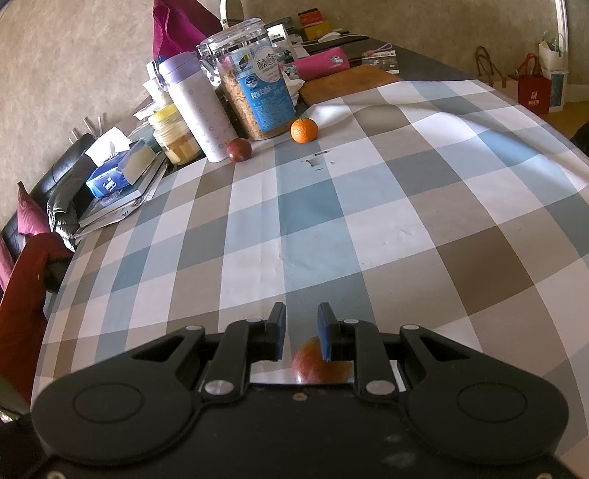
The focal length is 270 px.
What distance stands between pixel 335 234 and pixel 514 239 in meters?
0.159

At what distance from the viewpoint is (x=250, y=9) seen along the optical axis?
3.262ft

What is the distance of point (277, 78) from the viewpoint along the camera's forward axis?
351 millimetres

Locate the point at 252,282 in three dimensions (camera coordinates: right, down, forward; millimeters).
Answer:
(-43, 36, 238)

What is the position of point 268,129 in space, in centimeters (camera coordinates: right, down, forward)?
(-5.0, -17.0, 39.3)

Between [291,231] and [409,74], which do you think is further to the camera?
[409,74]

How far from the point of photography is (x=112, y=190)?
48.1cm

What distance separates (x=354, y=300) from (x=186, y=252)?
7.89 inches

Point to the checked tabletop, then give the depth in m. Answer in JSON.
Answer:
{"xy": [387, 206], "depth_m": 0.244}

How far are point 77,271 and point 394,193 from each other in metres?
0.536

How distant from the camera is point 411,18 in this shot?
103.6 cm

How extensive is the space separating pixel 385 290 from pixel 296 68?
52.0cm

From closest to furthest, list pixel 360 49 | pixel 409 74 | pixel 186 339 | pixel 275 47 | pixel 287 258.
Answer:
pixel 186 339, pixel 287 258, pixel 409 74, pixel 275 47, pixel 360 49

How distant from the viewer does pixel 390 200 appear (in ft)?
0.807

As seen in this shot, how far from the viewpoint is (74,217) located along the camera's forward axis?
592mm

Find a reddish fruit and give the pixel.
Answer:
(316,362)

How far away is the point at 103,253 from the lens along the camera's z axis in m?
0.379

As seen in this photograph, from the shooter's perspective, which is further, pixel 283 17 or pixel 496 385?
pixel 283 17

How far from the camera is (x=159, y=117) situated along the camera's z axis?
0.404 meters
